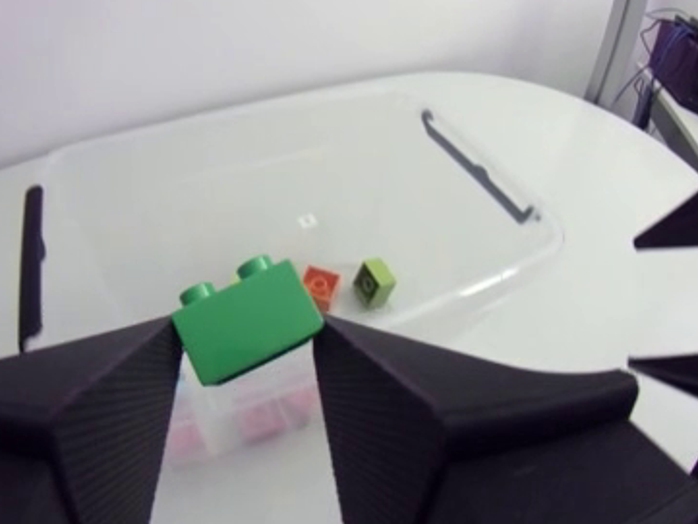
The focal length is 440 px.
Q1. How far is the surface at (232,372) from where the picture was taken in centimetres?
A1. approx. 9.9 cm

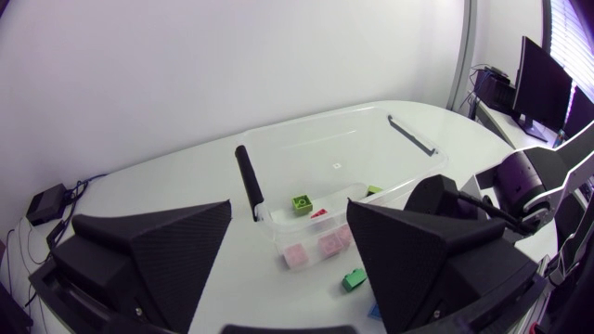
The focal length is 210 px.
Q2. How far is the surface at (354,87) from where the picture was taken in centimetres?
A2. approx. 76.1 cm

